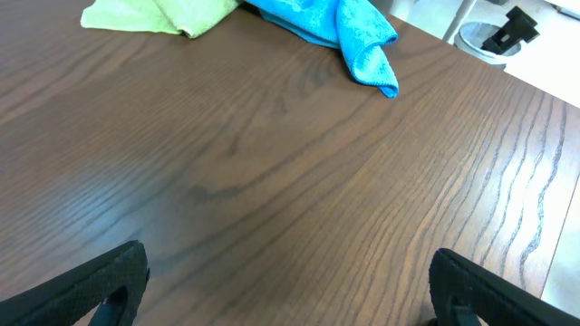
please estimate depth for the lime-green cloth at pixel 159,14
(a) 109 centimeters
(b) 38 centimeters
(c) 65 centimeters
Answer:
b
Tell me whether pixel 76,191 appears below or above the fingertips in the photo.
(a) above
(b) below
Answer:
a
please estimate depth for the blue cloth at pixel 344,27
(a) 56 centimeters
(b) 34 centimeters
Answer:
b
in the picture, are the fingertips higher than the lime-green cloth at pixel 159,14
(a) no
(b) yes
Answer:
a
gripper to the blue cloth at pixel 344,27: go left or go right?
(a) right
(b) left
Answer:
a
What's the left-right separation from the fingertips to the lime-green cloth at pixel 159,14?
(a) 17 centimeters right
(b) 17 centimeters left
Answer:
b
